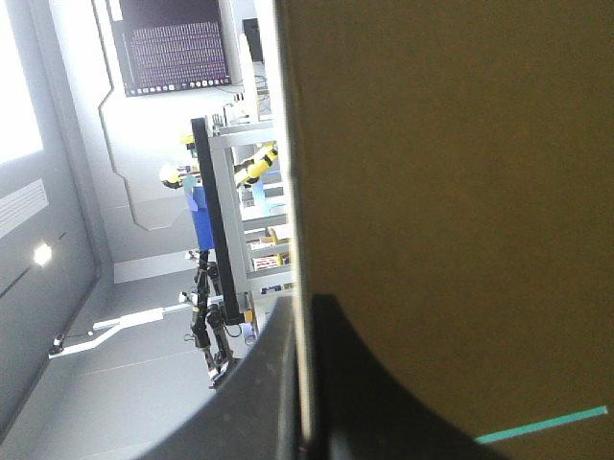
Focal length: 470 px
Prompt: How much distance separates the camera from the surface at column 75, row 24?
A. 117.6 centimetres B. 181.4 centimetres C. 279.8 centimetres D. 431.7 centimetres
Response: D

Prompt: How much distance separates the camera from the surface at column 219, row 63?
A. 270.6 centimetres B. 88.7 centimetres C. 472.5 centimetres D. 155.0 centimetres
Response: C

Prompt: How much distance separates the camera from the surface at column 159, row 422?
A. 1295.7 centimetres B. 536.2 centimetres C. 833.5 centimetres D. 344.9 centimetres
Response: D

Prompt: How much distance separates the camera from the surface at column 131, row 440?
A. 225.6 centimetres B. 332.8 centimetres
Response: B

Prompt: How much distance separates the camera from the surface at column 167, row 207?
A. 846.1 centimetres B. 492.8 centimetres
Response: B

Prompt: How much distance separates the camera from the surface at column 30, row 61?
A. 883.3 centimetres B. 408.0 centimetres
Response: B

